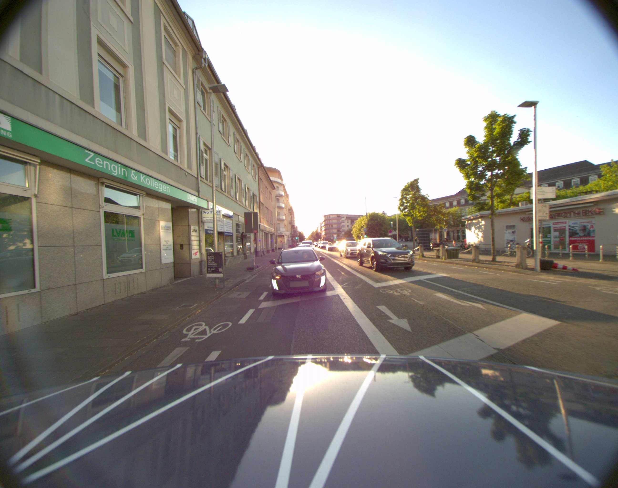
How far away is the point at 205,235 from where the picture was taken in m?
11.6

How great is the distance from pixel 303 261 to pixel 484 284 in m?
6.38

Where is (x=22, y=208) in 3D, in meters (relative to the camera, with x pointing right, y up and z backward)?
(-5.44, 0.72, -4.10)

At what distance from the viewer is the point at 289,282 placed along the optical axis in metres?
6.19

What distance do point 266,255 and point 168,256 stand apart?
1981cm

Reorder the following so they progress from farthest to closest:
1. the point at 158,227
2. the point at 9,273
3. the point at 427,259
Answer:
1. the point at 427,259
2. the point at 158,227
3. the point at 9,273

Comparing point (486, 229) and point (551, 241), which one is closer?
point (551, 241)

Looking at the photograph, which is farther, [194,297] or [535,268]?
[535,268]

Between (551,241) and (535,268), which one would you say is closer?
(535,268)

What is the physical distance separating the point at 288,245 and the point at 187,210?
56.7 m

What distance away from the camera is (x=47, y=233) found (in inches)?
174

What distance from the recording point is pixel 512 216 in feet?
66.3

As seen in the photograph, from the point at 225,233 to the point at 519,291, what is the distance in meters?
14.6

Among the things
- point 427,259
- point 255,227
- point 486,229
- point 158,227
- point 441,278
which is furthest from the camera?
point 486,229

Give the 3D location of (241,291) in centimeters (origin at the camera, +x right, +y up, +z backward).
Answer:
(-249, -165, -789)

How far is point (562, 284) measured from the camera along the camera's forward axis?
7.48 metres

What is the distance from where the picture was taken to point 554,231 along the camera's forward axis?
1718cm

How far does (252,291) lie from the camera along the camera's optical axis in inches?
318

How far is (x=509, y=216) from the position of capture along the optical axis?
20.4m

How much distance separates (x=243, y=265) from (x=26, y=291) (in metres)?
12.5

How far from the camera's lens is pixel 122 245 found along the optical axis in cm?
624

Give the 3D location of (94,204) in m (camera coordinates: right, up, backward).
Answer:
(-5.39, 1.04, -5.41)

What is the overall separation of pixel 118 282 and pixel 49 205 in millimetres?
2456
